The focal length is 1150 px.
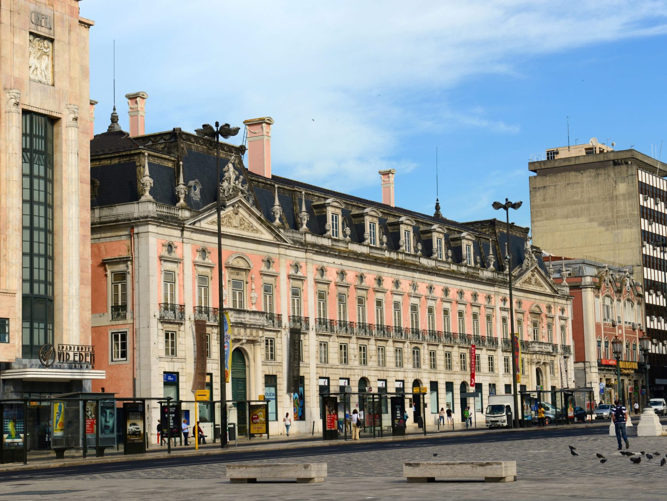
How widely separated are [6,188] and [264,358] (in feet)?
71.9

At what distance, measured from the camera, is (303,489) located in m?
24.6

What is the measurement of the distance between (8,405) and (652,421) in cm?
2733

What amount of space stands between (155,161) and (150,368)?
11752 mm

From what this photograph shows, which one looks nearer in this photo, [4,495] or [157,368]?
[4,495]

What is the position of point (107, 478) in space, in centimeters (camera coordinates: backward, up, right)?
(-3075, -610, -607)

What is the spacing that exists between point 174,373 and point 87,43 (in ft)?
60.3

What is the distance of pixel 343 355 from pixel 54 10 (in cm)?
3184

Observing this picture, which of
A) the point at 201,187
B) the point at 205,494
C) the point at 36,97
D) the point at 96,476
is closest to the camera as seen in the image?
the point at 205,494

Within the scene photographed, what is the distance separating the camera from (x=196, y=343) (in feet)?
213

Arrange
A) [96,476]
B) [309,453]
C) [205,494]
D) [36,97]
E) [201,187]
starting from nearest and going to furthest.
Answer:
[205,494], [96,476], [309,453], [36,97], [201,187]

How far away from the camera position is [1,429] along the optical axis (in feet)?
137

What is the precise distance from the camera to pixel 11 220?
5369 cm

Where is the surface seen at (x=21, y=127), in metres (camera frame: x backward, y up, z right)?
(-55.06, 5.92, -15.00)

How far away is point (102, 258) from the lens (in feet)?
210

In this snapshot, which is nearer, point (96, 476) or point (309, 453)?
point (96, 476)

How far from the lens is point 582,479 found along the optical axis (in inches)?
1001

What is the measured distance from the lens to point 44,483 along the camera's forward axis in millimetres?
29391

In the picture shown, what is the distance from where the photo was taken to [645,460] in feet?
105

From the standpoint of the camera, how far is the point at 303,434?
7099 cm

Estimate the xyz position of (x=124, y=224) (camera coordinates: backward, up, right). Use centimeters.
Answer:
(-6297, 144, -1150)

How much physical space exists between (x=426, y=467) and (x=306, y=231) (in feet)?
165
